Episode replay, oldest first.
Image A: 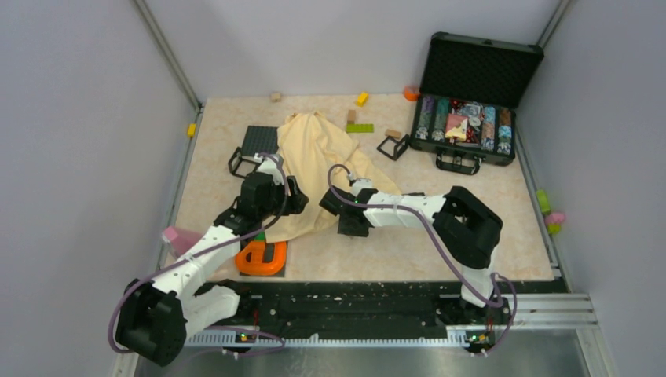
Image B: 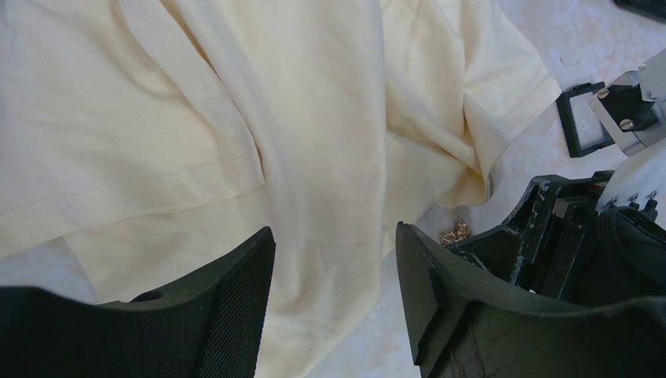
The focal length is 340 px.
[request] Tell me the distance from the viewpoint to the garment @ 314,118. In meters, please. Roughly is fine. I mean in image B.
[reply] 0.23
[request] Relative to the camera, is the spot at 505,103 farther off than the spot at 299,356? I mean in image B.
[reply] yes
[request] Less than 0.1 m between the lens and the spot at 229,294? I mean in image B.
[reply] yes
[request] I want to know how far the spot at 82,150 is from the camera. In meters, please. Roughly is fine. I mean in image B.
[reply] 0.19
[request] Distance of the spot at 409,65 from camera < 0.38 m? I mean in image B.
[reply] yes
